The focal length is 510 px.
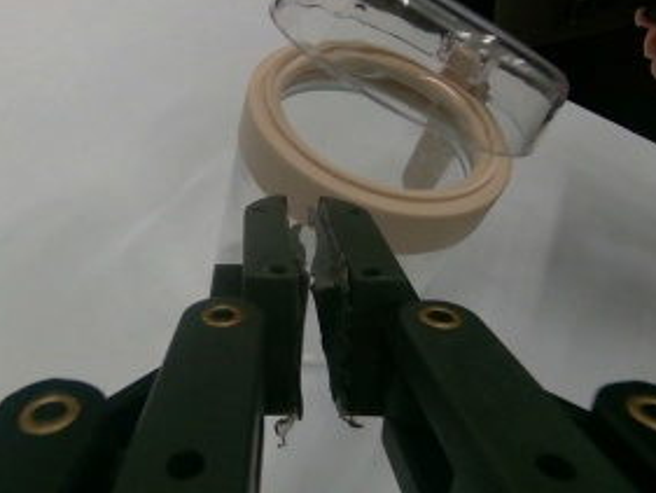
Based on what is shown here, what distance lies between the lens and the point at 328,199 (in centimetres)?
12.3

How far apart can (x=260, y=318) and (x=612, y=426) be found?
0.148 ft

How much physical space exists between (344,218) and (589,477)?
0.212 ft

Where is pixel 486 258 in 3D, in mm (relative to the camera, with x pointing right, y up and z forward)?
(78, -6, 265)

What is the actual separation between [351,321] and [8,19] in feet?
1.027

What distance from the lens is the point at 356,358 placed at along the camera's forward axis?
0.084 meters

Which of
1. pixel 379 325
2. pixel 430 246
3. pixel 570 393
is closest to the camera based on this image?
pixel 379 325

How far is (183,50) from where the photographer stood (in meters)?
0.308

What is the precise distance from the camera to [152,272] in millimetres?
203

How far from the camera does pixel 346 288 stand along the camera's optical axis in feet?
0.282

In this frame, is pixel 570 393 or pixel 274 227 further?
pixel 570 393

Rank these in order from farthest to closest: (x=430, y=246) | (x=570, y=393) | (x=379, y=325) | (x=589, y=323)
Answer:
1. (x=589, y=323)
2. (x=570, y=393)
3. (x=430, y=246)
4. (x=379, y=325)

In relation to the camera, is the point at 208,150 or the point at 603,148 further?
the point at 603,148

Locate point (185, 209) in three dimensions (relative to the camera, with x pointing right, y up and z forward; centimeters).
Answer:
(-6.6, 1.7, 22.9)

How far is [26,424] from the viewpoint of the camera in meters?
0.053

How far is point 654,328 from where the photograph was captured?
26.7 cm

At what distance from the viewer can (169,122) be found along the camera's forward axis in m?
0.263

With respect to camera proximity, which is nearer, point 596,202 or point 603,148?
point 596,202

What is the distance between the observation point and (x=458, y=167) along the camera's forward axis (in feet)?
0.521

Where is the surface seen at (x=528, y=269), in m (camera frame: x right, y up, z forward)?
(0.100, -0.012, 0.269)

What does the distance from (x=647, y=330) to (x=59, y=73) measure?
1.089 ft

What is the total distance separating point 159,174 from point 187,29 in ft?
0.451

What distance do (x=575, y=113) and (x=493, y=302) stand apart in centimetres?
20.6
